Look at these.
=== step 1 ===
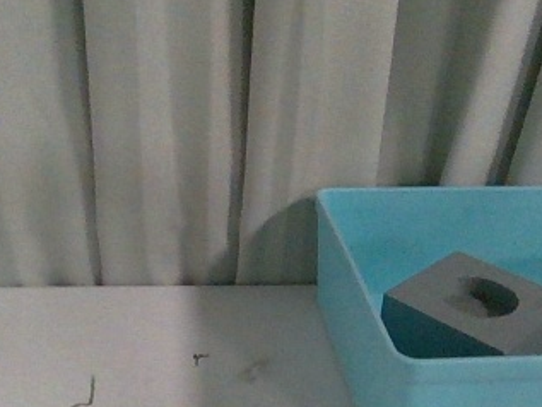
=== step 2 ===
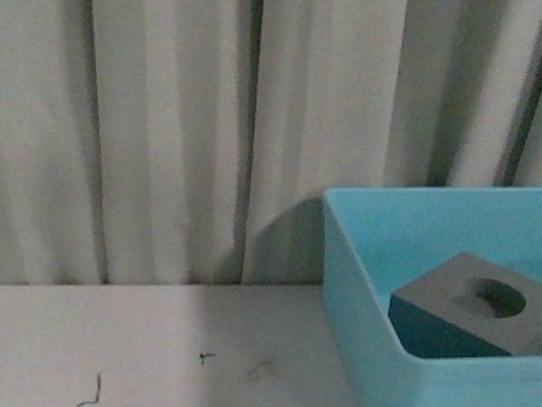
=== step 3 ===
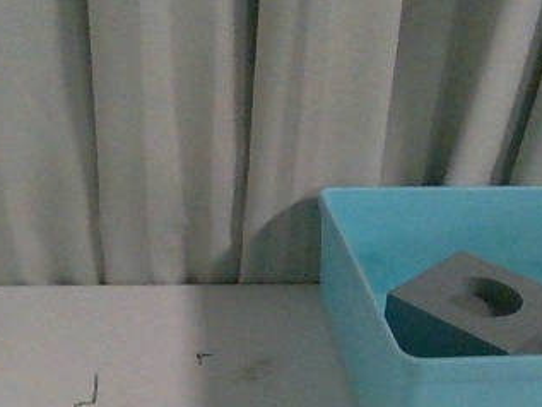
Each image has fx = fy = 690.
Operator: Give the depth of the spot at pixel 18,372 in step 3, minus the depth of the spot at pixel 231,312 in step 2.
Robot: -0.088 meters.
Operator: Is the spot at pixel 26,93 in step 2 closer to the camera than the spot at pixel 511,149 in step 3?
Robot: Yep.
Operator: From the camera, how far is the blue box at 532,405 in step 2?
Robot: Roughly 0.381 meters.
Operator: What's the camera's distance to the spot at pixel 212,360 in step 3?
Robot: Roughly 0.515 meters.
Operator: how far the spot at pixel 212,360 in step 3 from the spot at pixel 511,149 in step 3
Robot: Roughly 0.310 meters.
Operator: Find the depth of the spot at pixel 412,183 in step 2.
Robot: Roughly 0.600 meters.
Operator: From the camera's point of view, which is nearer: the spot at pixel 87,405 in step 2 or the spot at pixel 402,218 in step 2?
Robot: The spot at pixel 87,405 in step 2.
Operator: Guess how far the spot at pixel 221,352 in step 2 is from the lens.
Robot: Roughly 0.524 meters.
